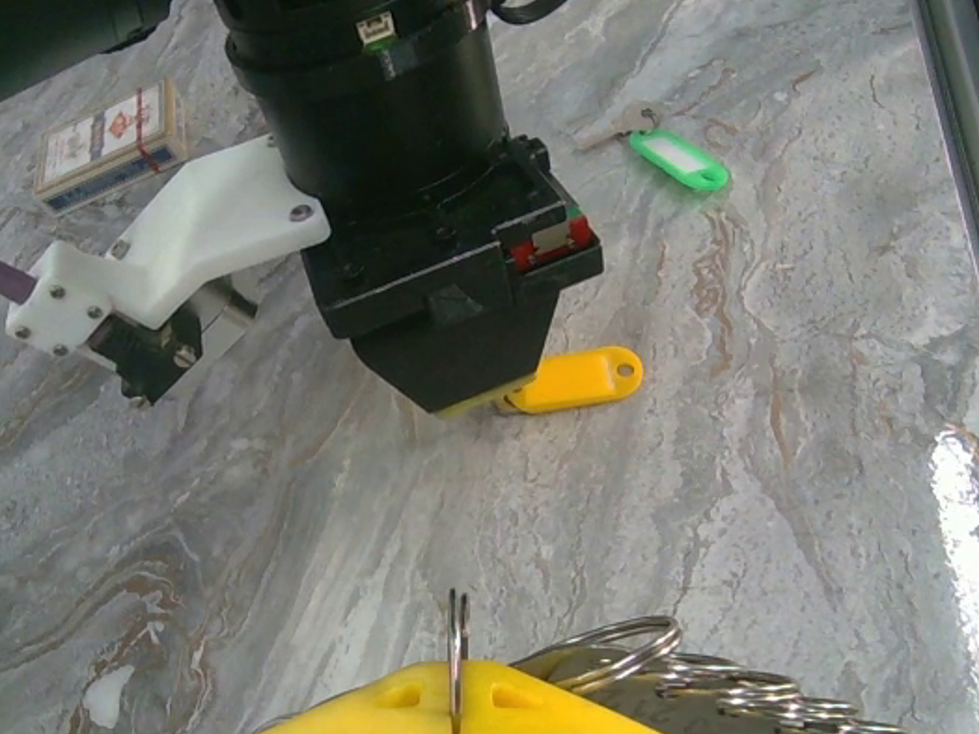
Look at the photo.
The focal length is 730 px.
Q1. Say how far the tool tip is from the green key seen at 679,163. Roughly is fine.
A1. Roughly 10 inches

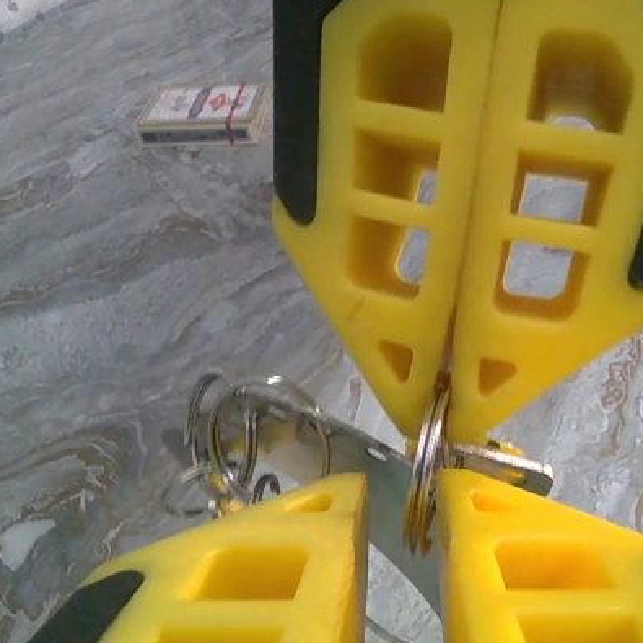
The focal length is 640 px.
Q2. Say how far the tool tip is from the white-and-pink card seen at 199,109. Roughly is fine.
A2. Roughly 17 inches

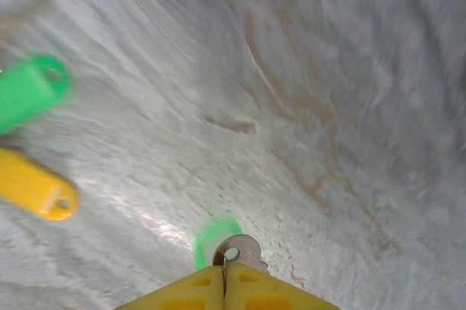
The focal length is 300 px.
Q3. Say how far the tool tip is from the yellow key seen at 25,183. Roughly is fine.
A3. Roughly 4 inches

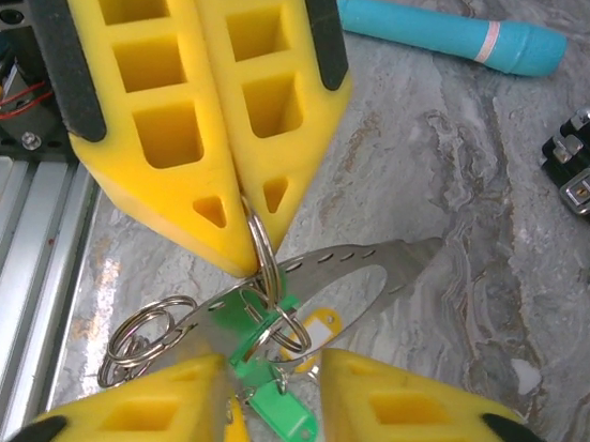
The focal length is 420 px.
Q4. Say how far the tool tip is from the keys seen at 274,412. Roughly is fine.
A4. Roughly 6 inches

